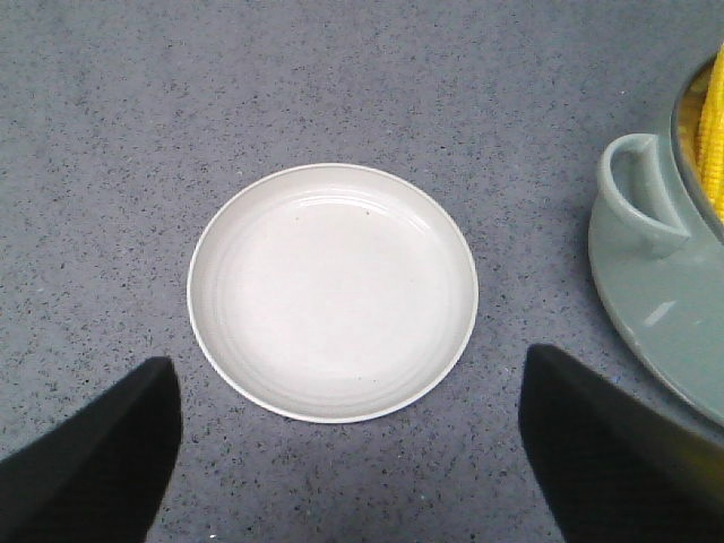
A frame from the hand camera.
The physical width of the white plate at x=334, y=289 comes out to 194 mm.
